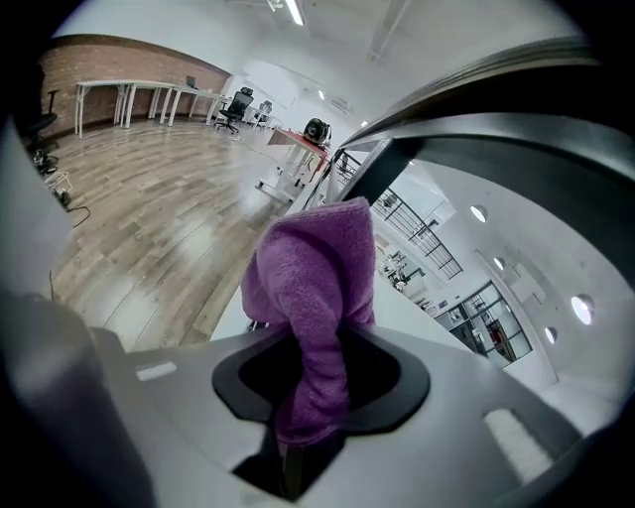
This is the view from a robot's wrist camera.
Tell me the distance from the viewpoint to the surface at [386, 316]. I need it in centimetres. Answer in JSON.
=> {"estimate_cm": 164}
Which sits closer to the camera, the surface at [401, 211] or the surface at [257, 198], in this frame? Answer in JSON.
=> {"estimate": "surface at [257, 198]"}
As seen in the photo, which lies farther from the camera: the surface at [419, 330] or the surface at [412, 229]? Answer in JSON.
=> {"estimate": "surface at [412, 229]"}
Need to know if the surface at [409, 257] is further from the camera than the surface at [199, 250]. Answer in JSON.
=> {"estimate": true}
